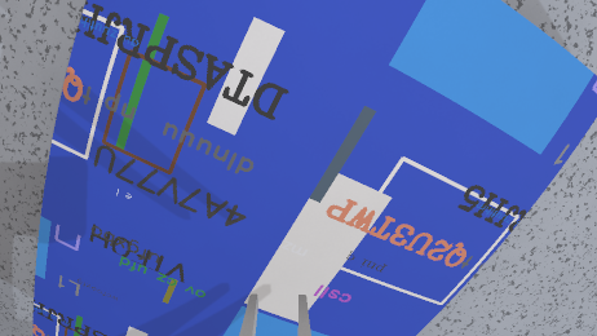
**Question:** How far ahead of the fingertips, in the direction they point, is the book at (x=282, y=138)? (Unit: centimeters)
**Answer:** Around 1.8 cm

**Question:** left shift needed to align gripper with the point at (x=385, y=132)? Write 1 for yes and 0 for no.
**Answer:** 0

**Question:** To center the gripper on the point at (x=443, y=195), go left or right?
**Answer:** Right

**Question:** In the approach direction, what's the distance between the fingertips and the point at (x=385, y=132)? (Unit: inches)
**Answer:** Around 0.7 in

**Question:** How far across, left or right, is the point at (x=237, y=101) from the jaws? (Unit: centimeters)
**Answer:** Left by 1.2 cm

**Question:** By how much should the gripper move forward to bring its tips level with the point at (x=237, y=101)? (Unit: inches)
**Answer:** Around 0.7 in

